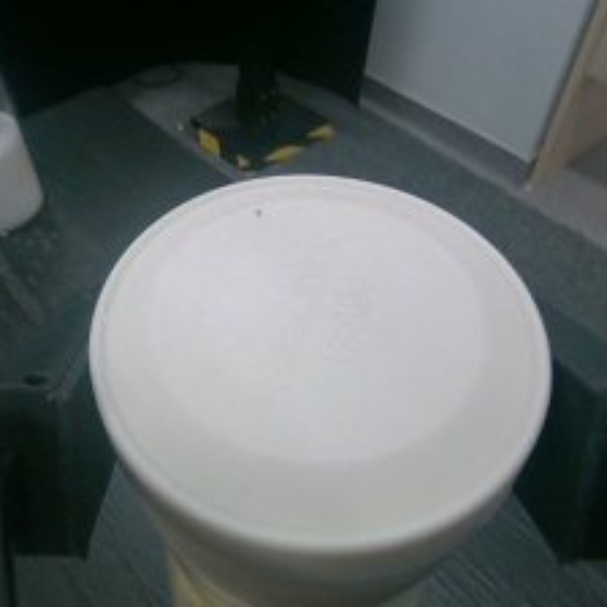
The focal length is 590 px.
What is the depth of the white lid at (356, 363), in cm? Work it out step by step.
True span ≈ 5.9 cm
Edges: (90, 363), (548, 363)
Apparent span = 548 − 90 = 458 px
Distance from the camera = focal length × true span ÷ apparent span = 590 × 5.9 ÷ 458 = 7.6 cm
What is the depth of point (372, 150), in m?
1.78
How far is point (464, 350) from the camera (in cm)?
7.7
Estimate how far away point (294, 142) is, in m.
1.73
